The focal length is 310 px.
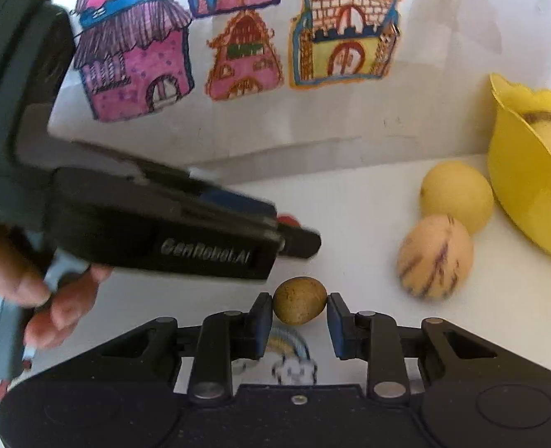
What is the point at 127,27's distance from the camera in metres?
0.141

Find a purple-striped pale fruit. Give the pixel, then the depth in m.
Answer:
[434, 256], 0.158 m

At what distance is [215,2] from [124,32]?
57 millimetres

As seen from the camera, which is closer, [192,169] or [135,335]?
[135,335]

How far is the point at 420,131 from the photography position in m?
0.261

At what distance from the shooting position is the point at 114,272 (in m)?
0.195

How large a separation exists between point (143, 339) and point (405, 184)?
247 mm

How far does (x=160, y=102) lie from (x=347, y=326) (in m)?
0.173

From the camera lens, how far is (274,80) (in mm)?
190

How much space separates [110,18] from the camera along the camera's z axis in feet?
0.435

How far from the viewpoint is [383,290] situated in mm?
190

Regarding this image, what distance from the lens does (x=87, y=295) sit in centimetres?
12.3

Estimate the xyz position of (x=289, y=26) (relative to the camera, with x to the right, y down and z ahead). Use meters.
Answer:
(0.006, -0.123, 0.164)

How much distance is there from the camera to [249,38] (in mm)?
164

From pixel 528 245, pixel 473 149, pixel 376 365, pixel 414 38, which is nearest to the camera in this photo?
pixel 376 365

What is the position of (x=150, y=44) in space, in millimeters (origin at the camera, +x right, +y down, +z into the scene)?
(-78, -107, 153)

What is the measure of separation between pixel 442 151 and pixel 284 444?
0.323m

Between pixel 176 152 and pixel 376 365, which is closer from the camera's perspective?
pixel 376 365

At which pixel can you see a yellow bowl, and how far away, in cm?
[544,206], 16.9 cm

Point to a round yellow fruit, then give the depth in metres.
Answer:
(457,195), 0.187 metres

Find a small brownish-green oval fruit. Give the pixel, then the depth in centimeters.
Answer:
(300, 300), 12.4 centimeters
